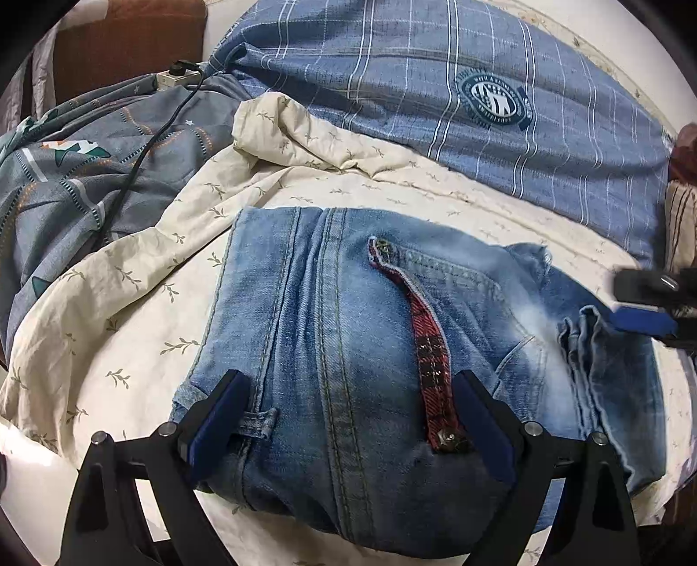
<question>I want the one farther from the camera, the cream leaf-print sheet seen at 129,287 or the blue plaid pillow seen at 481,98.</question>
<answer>The blue plaid pillow.</answer>
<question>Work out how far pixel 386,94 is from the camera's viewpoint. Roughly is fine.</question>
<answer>I'd say 36cm.</answer>
